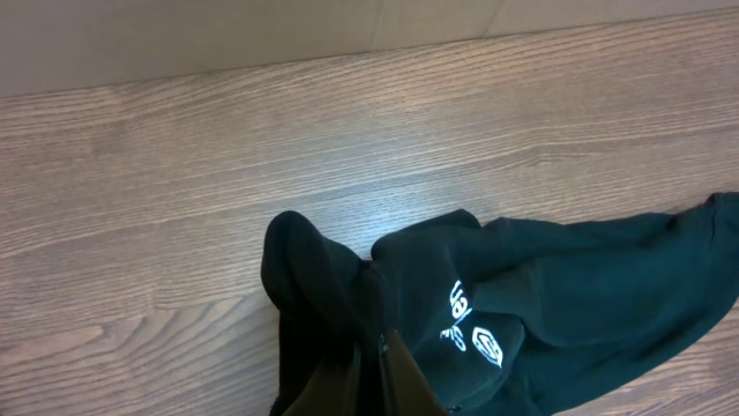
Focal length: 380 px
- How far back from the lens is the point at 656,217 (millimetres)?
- 434 mm
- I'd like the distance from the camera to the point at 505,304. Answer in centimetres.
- 37.9 cm
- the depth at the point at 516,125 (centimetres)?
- 45.0 cm
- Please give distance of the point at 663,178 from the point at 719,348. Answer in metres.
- 0.197 m
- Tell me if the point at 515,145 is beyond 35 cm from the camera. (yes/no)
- yes
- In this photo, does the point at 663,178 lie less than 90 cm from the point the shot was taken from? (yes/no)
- yes
